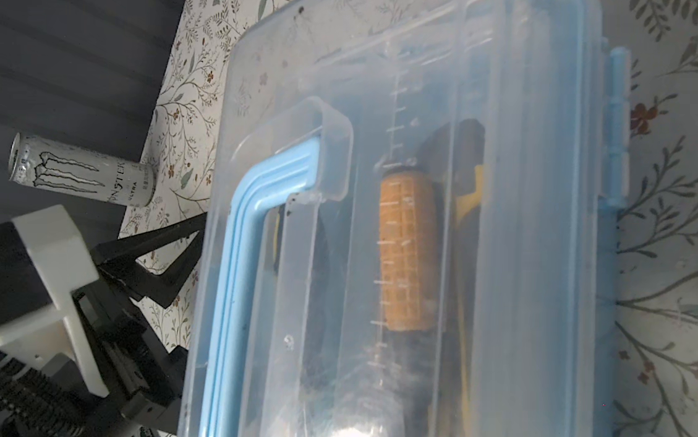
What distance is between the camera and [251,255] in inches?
6.08

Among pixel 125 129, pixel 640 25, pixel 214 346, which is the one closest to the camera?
pixel 214 346

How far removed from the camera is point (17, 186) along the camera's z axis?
2.027ft

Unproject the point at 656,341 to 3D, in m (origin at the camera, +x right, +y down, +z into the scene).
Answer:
(0.128, 0.048, 0.161)

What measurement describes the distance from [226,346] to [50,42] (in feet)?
2.04

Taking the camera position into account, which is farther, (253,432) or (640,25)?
(640,25)

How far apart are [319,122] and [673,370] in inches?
6.53

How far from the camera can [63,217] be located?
21.1 cm

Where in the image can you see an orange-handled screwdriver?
(407, 256)

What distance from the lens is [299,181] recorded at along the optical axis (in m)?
0.14

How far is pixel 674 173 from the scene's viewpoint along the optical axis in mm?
168

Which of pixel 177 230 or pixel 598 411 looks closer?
pixel 598 411

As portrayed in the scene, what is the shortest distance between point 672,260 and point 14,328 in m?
0.29

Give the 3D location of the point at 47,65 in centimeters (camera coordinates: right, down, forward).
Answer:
(-40.0, -19.0, 60.2)

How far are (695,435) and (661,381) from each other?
0.066 feet

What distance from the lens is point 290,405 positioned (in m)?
0.13

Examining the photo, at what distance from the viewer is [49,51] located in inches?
23.55

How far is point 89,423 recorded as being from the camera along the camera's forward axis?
0.769ft
